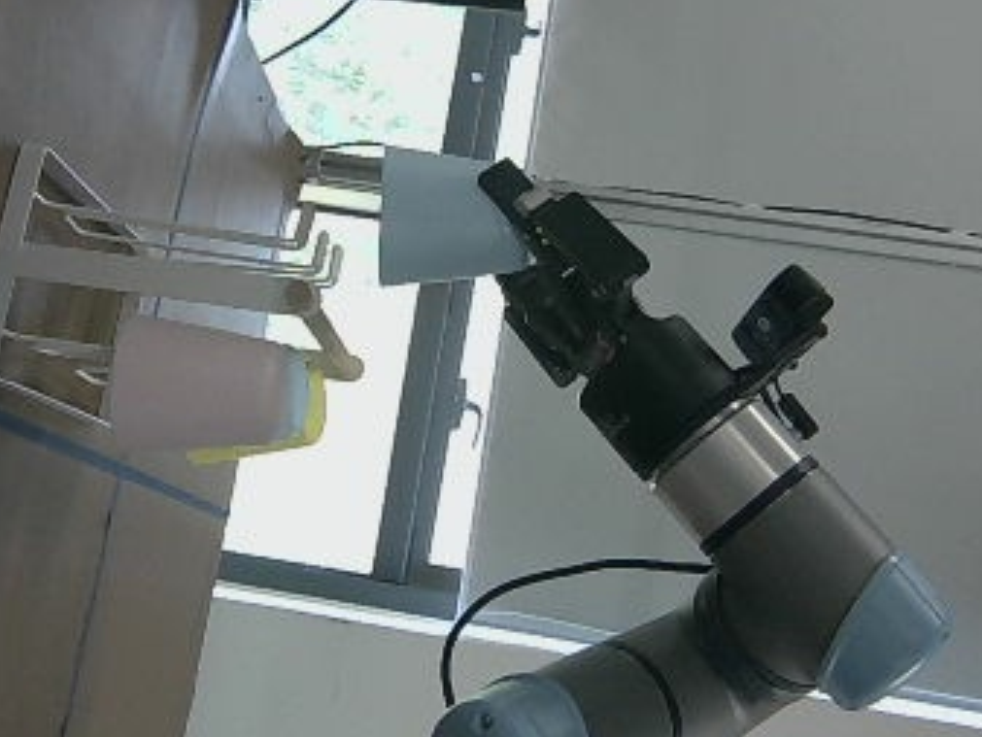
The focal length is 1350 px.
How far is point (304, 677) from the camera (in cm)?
244.8
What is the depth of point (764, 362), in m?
0.723
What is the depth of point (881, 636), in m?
0.646
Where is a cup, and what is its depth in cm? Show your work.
Position in the image: (444, 231)
Opposite edges: (454, 158), (454, 278)
Size in pixels = 278 - 158 = 120 px
Actual size ≈ 6.8 cm
Distance = focal length * actual size / size in pixels = 1350 * 6.8 / 120 = 76.5 cm
